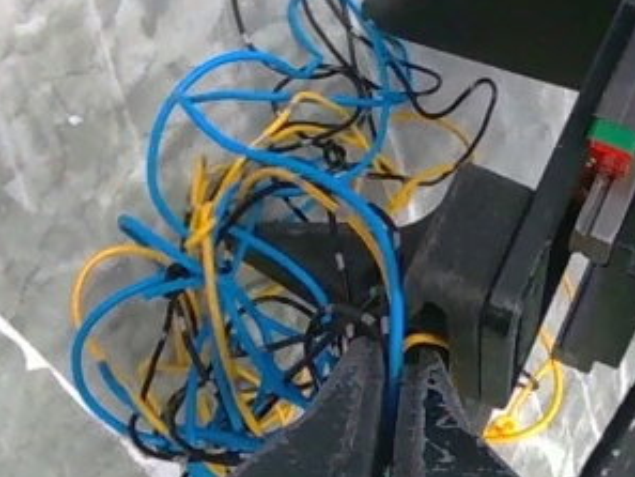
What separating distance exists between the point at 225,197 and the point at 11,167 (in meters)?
0.047

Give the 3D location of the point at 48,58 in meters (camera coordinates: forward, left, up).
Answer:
(0.220, 0.060, 0.041)

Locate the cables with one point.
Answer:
[242, 294]

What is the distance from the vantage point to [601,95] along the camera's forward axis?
13.6cm

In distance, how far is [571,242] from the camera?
13.6cm

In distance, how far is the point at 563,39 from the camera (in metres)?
0.231

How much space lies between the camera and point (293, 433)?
0.105m

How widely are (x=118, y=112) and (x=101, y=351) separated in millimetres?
57

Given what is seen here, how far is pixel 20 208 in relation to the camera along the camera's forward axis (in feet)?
0.707

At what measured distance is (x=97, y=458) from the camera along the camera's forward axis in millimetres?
224

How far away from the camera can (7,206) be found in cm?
21.4

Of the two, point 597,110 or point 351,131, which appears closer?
point 597,110

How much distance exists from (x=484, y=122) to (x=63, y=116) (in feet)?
0.446

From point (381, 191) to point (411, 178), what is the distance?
0.011m

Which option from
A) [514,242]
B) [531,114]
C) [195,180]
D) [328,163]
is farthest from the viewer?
[531,114]

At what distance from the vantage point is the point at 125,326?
0.748ft

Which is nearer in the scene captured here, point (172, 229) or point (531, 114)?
point (172, 229)

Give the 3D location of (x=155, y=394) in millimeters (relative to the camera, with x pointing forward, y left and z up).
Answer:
(231, 39, -38)
